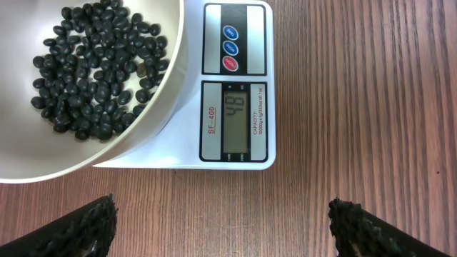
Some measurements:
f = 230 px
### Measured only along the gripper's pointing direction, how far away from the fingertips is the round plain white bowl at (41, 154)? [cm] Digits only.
6.3

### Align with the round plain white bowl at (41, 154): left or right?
left

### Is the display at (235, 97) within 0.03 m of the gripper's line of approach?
yes

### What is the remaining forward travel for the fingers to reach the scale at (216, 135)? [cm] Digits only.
9.9

